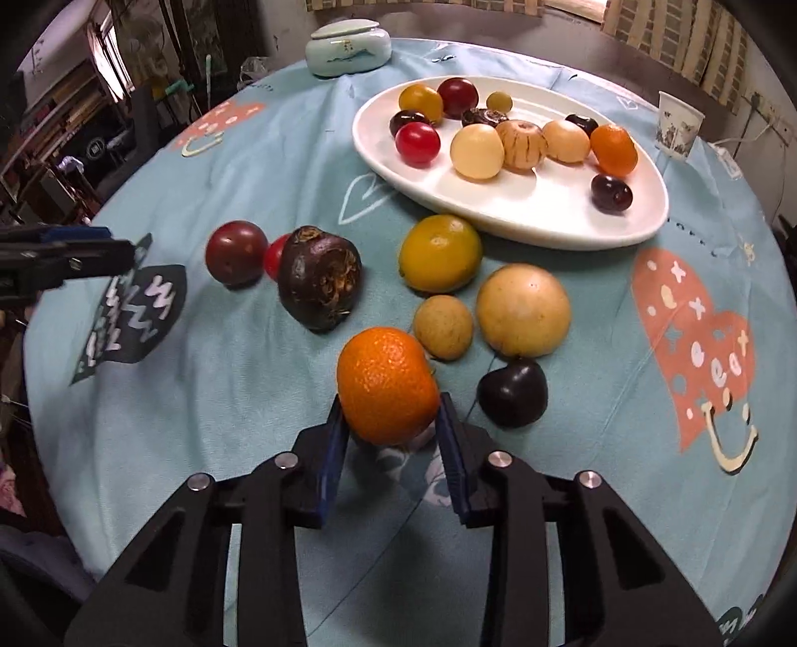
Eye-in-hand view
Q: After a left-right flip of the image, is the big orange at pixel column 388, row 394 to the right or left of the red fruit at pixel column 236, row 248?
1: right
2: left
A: 2: left
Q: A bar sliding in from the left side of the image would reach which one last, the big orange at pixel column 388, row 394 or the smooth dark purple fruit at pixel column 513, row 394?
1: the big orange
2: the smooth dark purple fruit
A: 2: the smooth dark purple fruit
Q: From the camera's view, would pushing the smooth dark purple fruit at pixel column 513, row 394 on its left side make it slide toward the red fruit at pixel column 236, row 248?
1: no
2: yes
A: 1: no
